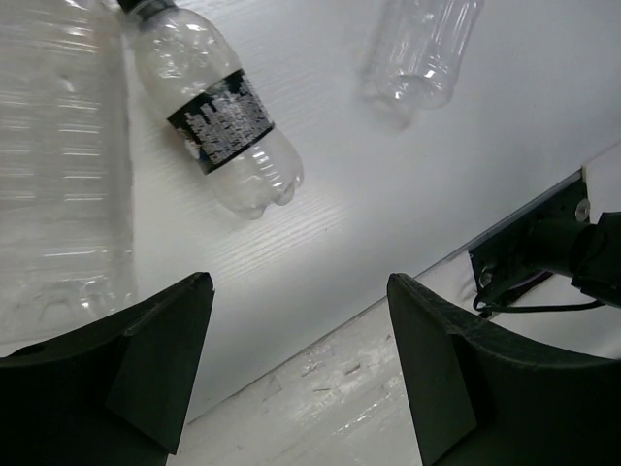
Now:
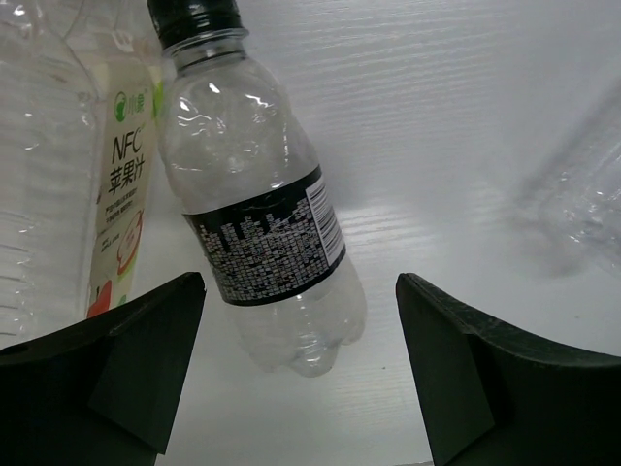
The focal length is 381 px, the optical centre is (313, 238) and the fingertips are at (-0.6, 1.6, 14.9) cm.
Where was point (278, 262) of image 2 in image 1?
[242, 121]
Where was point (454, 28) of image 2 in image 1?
out of view
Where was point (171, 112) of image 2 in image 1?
[146, 45]
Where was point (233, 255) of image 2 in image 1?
[213, 125]
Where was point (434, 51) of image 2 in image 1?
out of view
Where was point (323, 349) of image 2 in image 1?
[284, 181]
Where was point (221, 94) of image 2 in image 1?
[175, 27]
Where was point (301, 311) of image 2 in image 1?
[264, 154]
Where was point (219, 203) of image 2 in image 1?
[194, 93]
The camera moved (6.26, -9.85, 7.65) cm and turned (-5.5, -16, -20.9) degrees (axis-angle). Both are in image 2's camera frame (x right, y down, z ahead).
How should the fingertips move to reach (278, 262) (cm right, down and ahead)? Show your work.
In image 1: (242, 121)
Lens distortion: small
With the camera's turn undone = (242, 121) rotated by (5.5, 16, 20.9) degrees = (402, 81)
Parallax in y = 81 - 262 = -181 px
Pixels from centre = 81 - 238 = -157 px
Depth = (focal length * move down - pixels from centre * move ahead) / parallax = (381 * (-9.85) - (-157) * 7.65) / (-181) = (-3752.85 - (-1201.05)) / (-181) = -2551.8 / (-181) = 14.1 cm
Right of the camera = (x - centre x) * depth / focal length = (278 - 313) * 14.1 / 381 = -1.3 cm
Down from the camera = (y - centre y) * depth / focal length = (262 - 238) * 14.1 / 381 = 0.9 cm
Offset = (right, down, depth) - fingertips = (-1.3, 0.9, 14.1) - (-0.6, 1.6, 14.9) = (-0.7, -0.7, -0.8) cm
Between the fingers? maybe
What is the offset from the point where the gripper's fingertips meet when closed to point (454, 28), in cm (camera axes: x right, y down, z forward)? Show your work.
In image 1: out of view, so can't triangulate
Depth ≈ 16.1 cm
Right of the camera ≈ 6.1 cm
Down from the camera ≈ -9.0 cm
Offset = (right, down, depth) - fingertips = (6.1, -9.0, 16.1) - (-0.6, 1.6, 14.9) = (6.7, -10.6, 1.2) cm
Between the fingers? no
